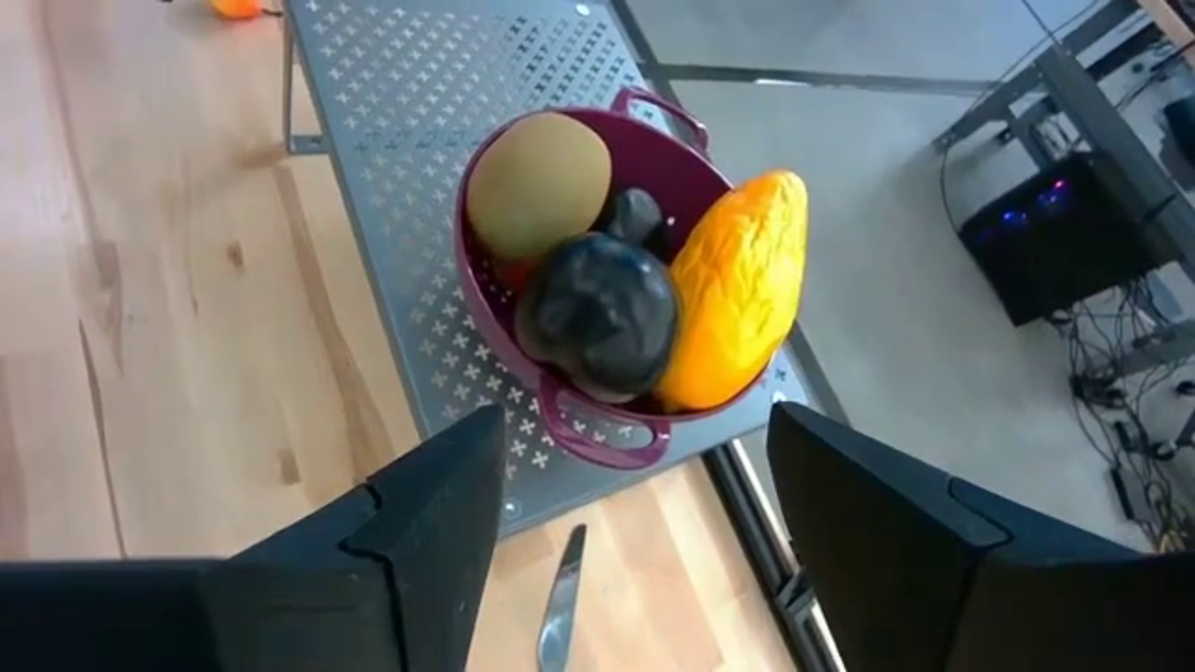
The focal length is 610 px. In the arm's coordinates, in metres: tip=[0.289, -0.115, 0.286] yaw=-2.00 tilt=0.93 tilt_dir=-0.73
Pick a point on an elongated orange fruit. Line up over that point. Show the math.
Elongated orange fruit: at (736, 290)
Where the gripper would land: (425, 597)
Offset right in the picture ≈ 0.069 m
Offset up in the picture ≈ 0.087 m
Picture right, in the arm's axes = (cos(yaw), sin(yaw)) = (cos(-2.00), sin(-2.00)) = (-0.416, -0.909)
Picture up, in the arm's axes = (-sin(yaw), cos(yaw)) = (0.909, -0.416)
Move = offset right * picture right + offset up * picture up = 0.069 * (-0.416, -0.909) + 0.087 * (0.909, -0.416) = (0.050, -0.099) m
Goal = tip + move = (0.289, -0.115) + (0.050, -0.099) = (0.339, -0.214) m
Distance to move = sqrt(0.050^2 + (-0.099)^2) = 0.111 m
Lined up to begin with (within 0.02 m)? 0.111 >= 0.02, so no
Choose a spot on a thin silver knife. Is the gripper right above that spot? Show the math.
Thin silver knife: at (559, 598)
Where the gripper would land: (425, 597)
Offset right in the picture ≈ 0.082 m
Offset up in the picture ≈ 0.003 m
Picture right, in the arm's axes = (cos(yaw), sin(yaw)) = (cos(-2.00), sin(-2.00)) = (-0.416, -0.909)
Picture up, in the arm's axes = (-sin(yaw), cos(yaw)) = (0.909, -0.416)
Move = offset right * picture right + offset up * picture up = 0.082 * (-0.416, -0.909) + 0.003 * (0.909, -0.416) = (-0.031, -0.076) m
Goal = tip + move = (0.289, -0.115) + (-0.031, -0.076) = (0.258, -0.191) m
Distance to move = sqrt((-0.031)^2 + (-0.076)^2) = 0.082 m
Lined up (within 0.02 m)? 0.082 >= 0.02, so no
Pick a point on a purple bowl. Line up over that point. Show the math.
Purple bowl: at (602, 443)
Where the gripper would land: (425, 597)
Offset right in the picture ≈ 0.028 m
Offset up in the picture ≈ 0.033 m
Picture right, in the arm's axes = (cos(yaw), sin(yaw)) = (cos(-2.00), sin(-2.00)) = (-0.416, -0.909)
Picture up, in the arm's axes = (-sin(yaw), cos(yaw)) = (0.909, -0.416)
Move = offset right * picture right + offset up * picture up = 0.028 * (-0.416, -0.909) + 0.033 * (0.909, -0.416) = (0.018, -0.039) m
Goal = tip + move = (0.289, -0.115) + (0.018, -0.039) = (0.307, -0.154) m
Distance to move = sqrt(0.018^2 + (-0.039)^2) = 0.043 m
Lined up to begin with (within 0.02 m)? 0.043 >= 0.02, so no
